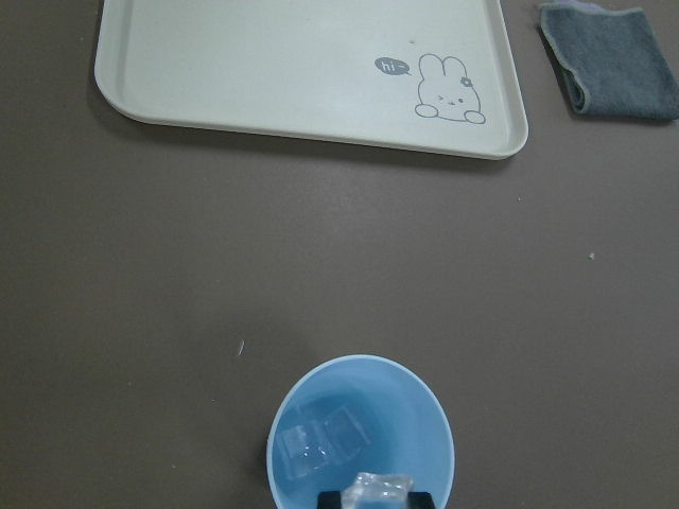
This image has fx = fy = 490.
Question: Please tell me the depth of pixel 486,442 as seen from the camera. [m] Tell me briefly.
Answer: Pixel 486,442 lies at roughly 0.296 meters from the camera.

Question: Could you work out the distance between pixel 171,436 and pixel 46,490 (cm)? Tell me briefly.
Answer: As the crow flies, pixel 171,436 to pixel 46,490 is 5.9 centimeters.

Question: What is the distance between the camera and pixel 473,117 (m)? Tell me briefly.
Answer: From the viewpoint of this photo, pixel 473,117 is 0.384 meters away.

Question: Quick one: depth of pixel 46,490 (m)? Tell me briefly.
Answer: Along the camera's viewing axis, pixel 46,490 is 0.229 meters out.

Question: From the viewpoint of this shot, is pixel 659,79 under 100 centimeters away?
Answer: yes

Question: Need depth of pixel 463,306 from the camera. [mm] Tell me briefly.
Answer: Pixel 463,306 sits 324 millimeters from the camera.

